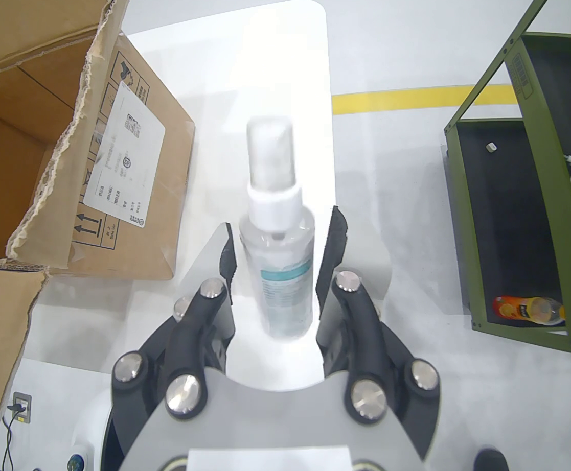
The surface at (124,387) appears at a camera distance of 0.063 m.
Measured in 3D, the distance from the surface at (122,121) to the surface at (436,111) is 1.145 m.
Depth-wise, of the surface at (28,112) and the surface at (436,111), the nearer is the surface at (28,112).
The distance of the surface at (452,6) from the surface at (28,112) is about 1.696 m.
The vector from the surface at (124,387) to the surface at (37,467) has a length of 1.578 m.
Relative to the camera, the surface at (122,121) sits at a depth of 0.222 m.
